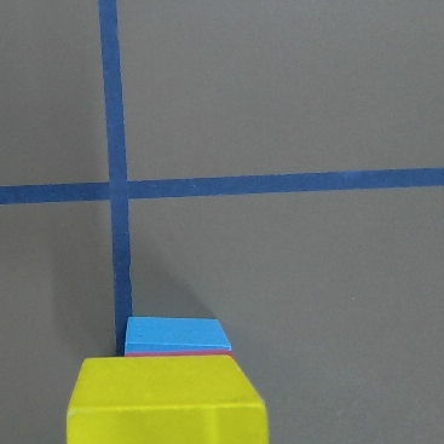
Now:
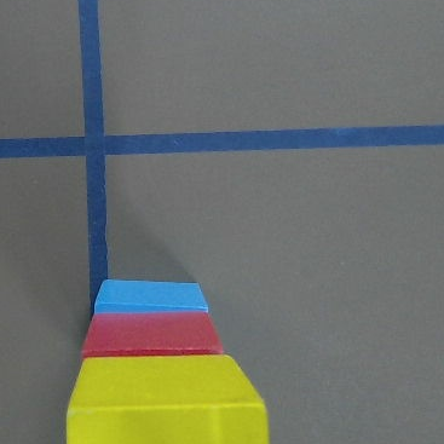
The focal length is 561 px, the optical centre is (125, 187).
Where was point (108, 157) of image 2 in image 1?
[131, 201]
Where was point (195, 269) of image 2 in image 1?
[214, 305]
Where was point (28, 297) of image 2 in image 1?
[57, 333]
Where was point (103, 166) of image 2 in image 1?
[127, 209]
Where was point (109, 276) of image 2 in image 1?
[133, 313]
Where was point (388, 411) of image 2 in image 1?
[400, 439]
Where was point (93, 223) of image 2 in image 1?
[118, 263]
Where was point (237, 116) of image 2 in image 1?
[252, 162]
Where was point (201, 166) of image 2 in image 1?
[219, 208]
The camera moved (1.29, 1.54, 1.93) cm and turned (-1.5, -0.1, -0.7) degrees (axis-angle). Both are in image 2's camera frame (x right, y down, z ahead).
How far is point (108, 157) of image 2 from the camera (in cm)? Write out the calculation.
Match in image 1: (131, 201)
Lens distortion: small
With the camera's turn undone = (131, 201) rotated by (1.5, 0.1, 0.7) degrees = (132, 186)
Shift in y = 186 − 157 = 29 px
Pixels from centre = 186 − 187 = -1 px
Depth = (focal length × move down − pixels from centre × move ahead) / shift = (561 × 1.54 − (-1) × 1.93) / 29 = (863.94 − (-1.93)) / 29 = 865.87 / 29 = 29.9 cm
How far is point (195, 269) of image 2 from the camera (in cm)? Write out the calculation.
Match in image 1: (214, 305)
Lens distortion: small
With the camera's turn undone = (214, 305) rotated by (1.5, 0.1, 0.7) degrees = (213, 291)
Shift in y = 291 − 269 = 22 px
Pixels from centre = 291 − 187 = 104 px
Depth = (focal length × move down − pixels from centre × move ahead) / shift = (561 × 1.54 − 104 × 1.93) / 22 = (863.94 − 200.72) / 22 = 663.22 / 22 = 30.1 cm
